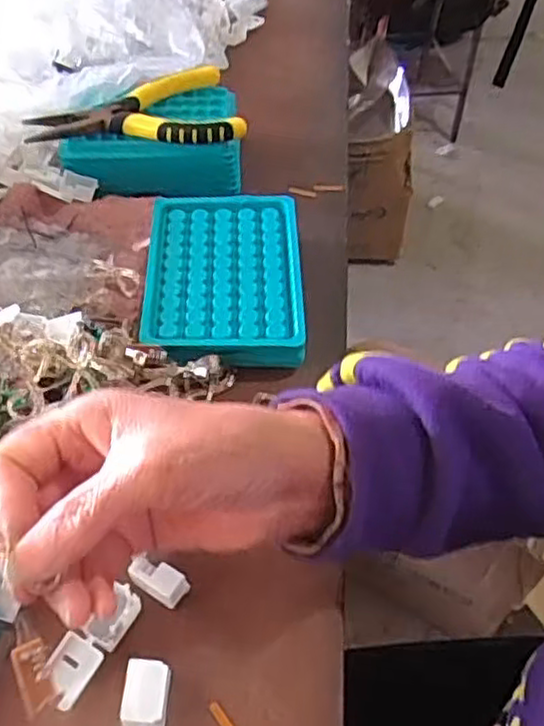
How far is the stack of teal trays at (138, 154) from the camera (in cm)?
55.2
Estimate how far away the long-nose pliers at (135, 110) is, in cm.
53.7
